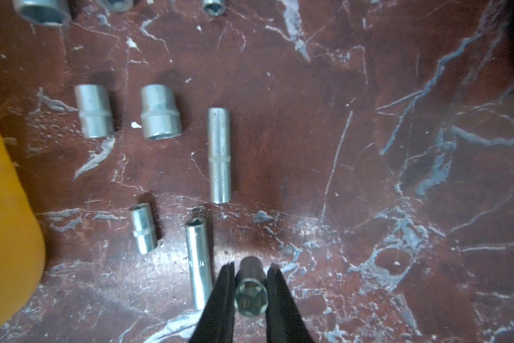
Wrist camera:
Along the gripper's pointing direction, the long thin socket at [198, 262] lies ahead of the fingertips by 15 millimetres.
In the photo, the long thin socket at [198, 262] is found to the left of the gripper.
